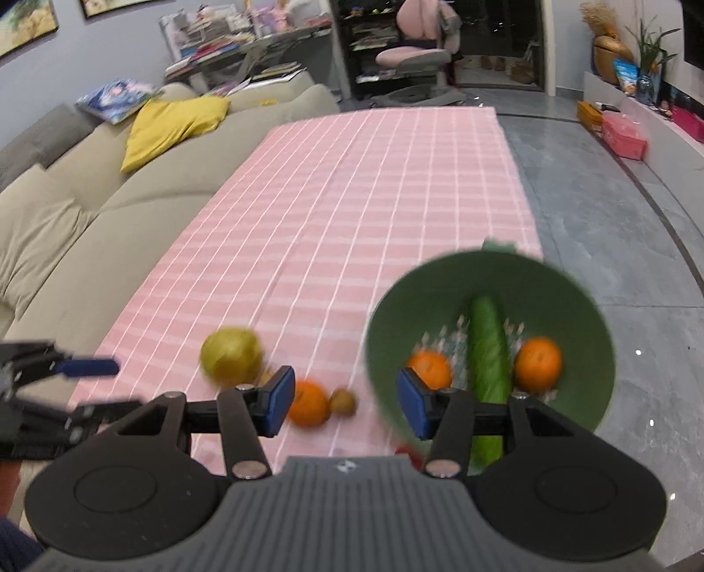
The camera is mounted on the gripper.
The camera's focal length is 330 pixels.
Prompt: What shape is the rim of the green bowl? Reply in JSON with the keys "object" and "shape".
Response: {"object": "green bowl", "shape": "round"}

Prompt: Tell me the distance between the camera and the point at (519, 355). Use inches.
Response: Looks like 10.2 inches.

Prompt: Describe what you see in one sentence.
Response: Black gripper arms with blue tips are in front of a table with a pink checked cloth, which holds some fruit and a green bowl containing a cucumber and two orange fruits, in a living room with a beige sofa.

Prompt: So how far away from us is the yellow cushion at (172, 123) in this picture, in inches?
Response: Maybe 42.0 inches.

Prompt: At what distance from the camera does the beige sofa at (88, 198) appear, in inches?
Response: Roughly 35.7 inches from the viewpoint.

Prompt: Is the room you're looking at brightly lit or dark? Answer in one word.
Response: Bright

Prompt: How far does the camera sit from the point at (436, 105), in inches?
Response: Close to 71.9 inches.

